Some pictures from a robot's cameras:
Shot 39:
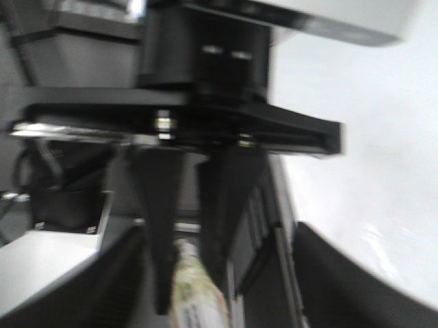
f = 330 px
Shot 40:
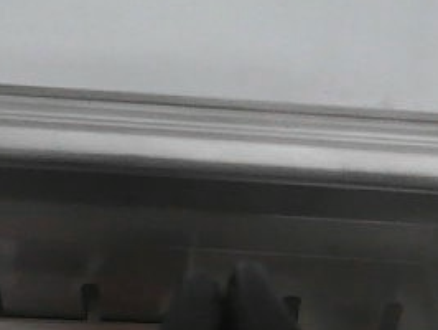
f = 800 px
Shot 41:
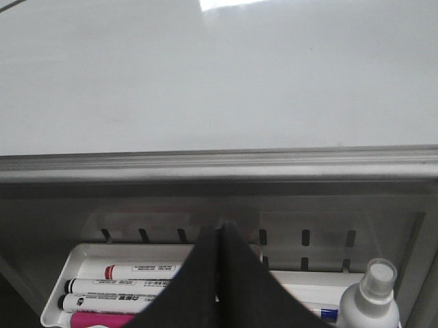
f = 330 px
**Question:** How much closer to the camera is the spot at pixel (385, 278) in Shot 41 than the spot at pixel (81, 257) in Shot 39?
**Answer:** 9.9 inches.

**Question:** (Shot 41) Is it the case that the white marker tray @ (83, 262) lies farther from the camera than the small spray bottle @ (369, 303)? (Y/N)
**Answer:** Y.

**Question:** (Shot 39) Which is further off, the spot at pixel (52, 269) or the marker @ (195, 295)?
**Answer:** The spot at pixel (52, 269).

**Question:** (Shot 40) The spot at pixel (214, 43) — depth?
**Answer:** Approx. 8.3 inches.

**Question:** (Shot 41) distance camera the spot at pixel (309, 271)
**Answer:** Approx. 13.5 inches.

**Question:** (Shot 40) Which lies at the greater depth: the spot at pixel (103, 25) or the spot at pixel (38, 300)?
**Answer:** The spot at pixel (38, 300).

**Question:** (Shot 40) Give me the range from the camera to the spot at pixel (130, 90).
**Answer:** Approx. 8.3 inches.

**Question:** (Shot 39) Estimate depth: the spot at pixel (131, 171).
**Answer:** Approx. 5.4 inches.

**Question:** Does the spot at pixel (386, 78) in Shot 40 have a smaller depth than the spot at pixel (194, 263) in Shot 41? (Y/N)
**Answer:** N.

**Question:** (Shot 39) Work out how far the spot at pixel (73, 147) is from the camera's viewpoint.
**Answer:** Approx. 15.7 inches.

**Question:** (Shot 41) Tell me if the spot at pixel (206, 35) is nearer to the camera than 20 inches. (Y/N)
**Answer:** Y.

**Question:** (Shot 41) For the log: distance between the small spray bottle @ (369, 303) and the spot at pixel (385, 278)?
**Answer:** Approx. 1.1 inches.

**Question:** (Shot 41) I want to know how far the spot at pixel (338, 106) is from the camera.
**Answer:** Approx. 8.0 inches.

